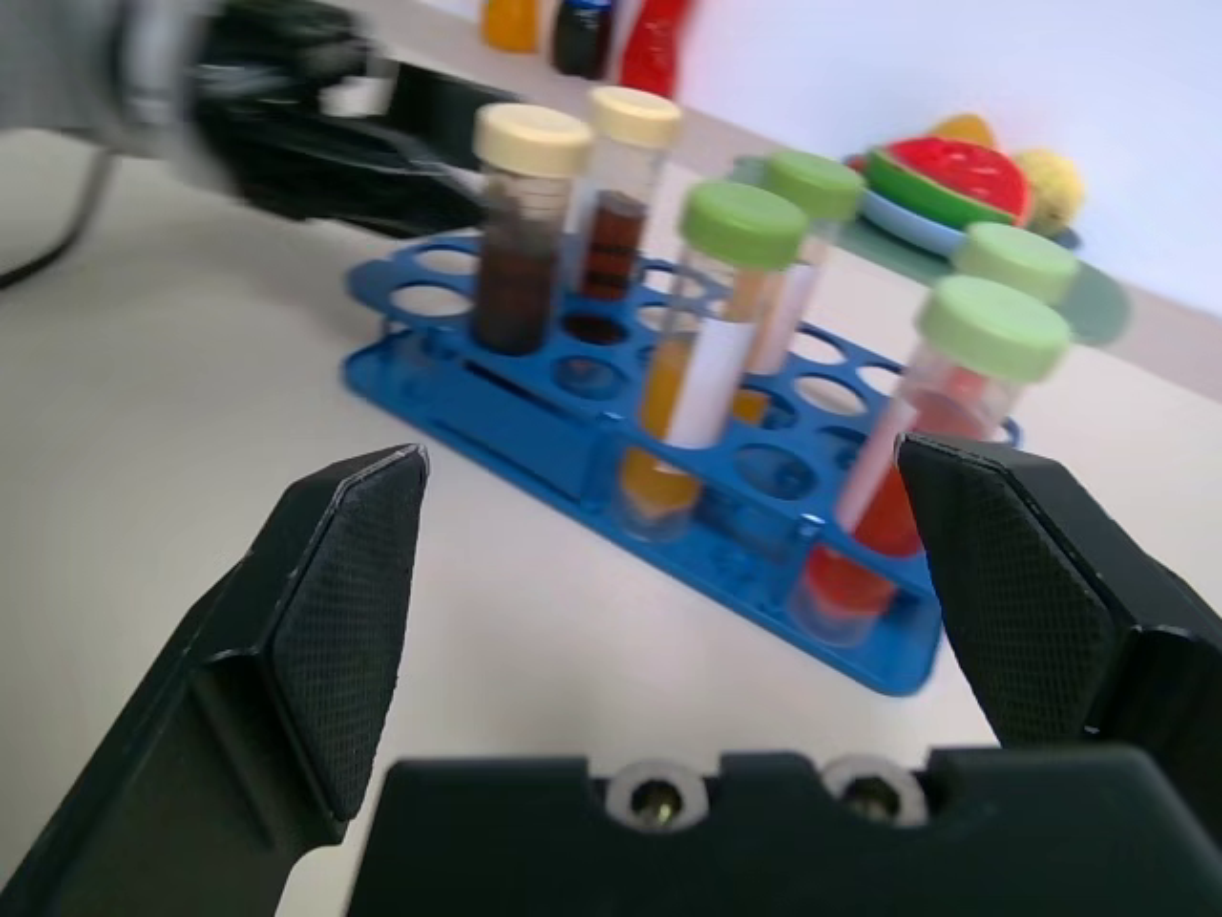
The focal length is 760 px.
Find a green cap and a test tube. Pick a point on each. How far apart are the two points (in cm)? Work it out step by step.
Green cap: at (995, 329), depth ≈ 18.3 cm
Test tube: at (531, 148), depth ≈ 21.6 cm
Offset across the image ≈ 13.0 cm
Depth offset = 21.6 - 18.3 = 3.3 cm
Total distance = sqrt(offset across the image^2 + depth offset^2) = sqrt(13.0^2 + 3.3^2) = 13.4 cm
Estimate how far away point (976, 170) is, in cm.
58.1
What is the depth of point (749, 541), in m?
0.26
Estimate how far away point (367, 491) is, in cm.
8.2
